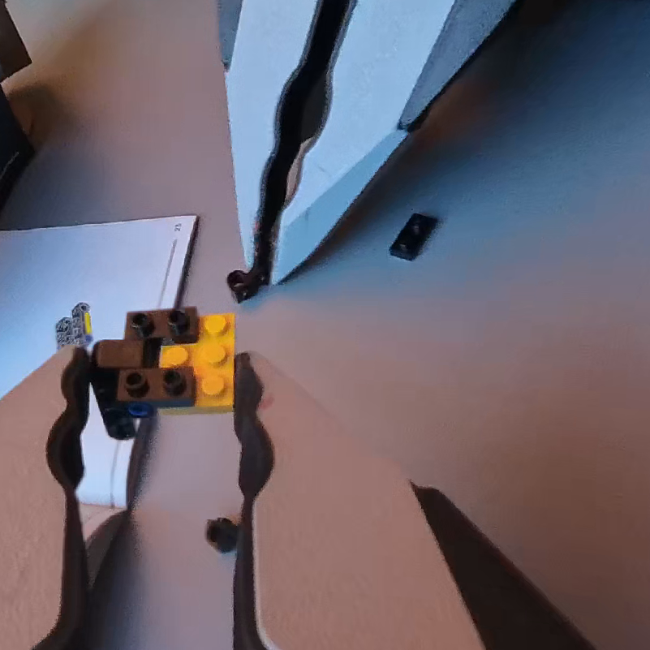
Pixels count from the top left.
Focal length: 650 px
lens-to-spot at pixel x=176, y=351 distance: 13.7 cm
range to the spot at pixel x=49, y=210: 27.7 cm
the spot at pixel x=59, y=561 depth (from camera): 7.2 cm
